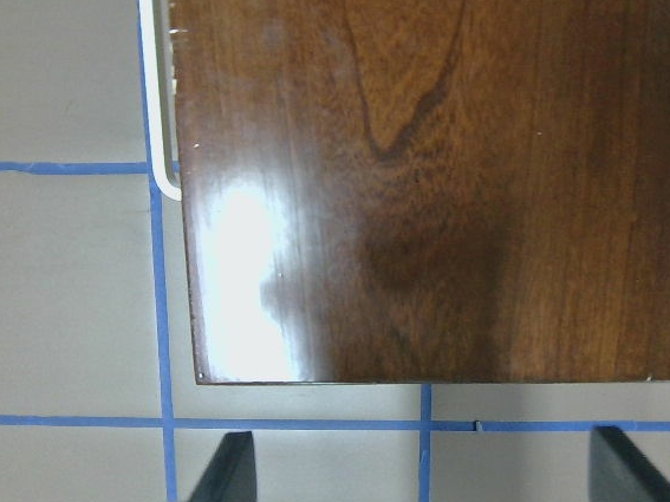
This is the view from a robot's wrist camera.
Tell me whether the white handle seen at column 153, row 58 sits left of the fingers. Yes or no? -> yes
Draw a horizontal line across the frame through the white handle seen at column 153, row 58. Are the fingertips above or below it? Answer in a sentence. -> In the frame, the fingertips are below the white handle seen at column 153, row 58.
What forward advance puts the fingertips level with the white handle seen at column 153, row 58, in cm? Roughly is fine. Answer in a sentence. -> In the gripper's forward direction, the gap from the tips to the white handle seen at column 153, row 58 measures 17 cm.
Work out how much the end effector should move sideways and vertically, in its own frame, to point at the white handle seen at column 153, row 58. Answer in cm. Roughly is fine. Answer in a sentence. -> The alignment correction needed for the white handle seen at column 153, row 58 in the gripper frame is 14 cm to the left and 15 cm up.
